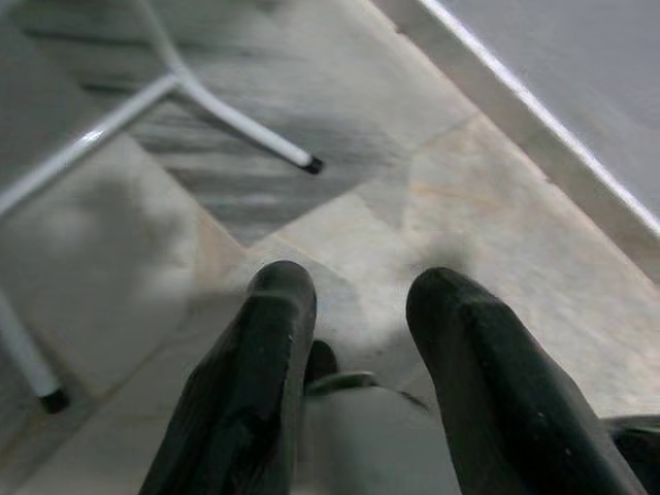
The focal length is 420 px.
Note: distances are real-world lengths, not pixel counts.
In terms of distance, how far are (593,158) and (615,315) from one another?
0.914 feet

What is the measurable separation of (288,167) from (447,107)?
30.9 centimetres

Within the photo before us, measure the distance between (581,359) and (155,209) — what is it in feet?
2.425

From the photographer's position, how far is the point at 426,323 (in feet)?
0.302

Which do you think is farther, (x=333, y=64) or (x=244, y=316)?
(x=333, y=64)

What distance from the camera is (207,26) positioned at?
74.7 cm

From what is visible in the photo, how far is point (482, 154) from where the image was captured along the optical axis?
2.436ft

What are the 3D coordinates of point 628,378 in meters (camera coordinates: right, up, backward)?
(0.503, -0.218, -0.716)

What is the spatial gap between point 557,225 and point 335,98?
1.479 feet

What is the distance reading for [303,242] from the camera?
2.189 feet

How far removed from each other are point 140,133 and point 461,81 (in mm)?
556

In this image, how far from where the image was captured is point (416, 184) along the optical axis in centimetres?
71.3

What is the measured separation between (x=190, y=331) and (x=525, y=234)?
578mm

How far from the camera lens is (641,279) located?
0.752m

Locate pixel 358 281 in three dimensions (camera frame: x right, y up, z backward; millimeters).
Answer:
(38, -48, -671)

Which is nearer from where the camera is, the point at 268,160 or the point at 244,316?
the point at 244,316

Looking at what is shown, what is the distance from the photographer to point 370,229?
2.255 feet

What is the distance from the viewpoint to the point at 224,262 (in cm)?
64.6

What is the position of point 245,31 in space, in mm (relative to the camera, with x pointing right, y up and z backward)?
(-159, 393, -742)

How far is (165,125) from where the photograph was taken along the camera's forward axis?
670 mm

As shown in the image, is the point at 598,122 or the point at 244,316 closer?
the point at 244,316
